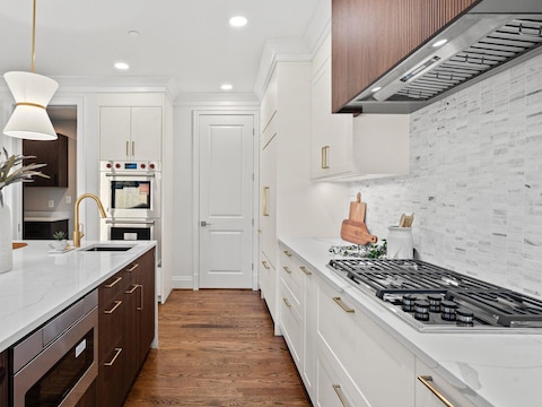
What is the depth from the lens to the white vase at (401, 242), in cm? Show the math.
Edges: (400, 226), (400, 259)
Actual size parallel to the image plane ≈ 18.7 cm
Size in pixels = 259 - 226 = 33 px
Focal length ≈ 360 px
Depth = focal length * actual size / size in pixels = 360 * 18.7 / 33 = 204.0 cm
